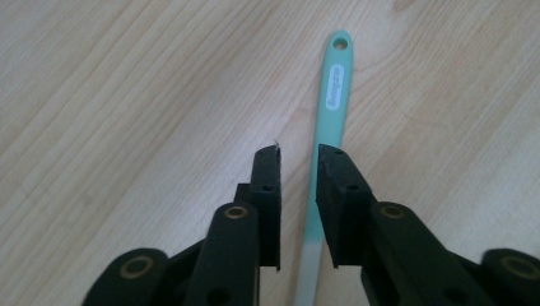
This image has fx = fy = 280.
Estimate the camera's range to the point at (124, 218). Measure in centimetres. A rough figure will do.
Approximately 15 centimetres.
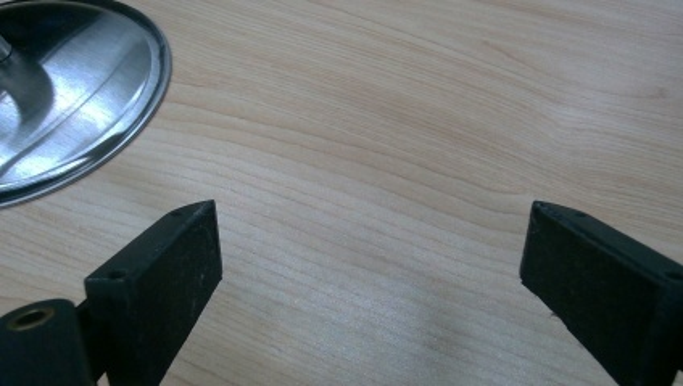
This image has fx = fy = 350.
Estimate the camera's range to the point at (277, 306). Measure in centimetres. A rough figure will do.
Approximately 13 centimetres.
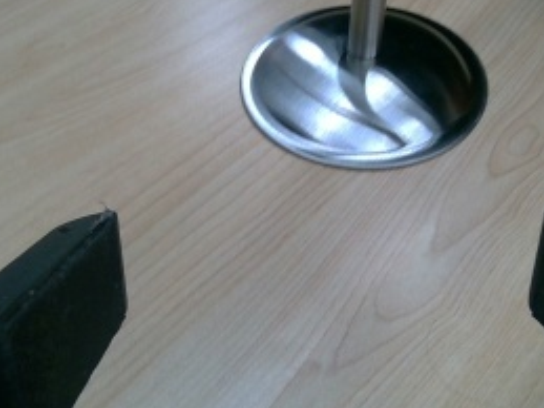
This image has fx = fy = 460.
Estimate the camera's range to the point at (379, 95). Measure in centimetres. A rough figure will do.
Approximately 27 centimetres.
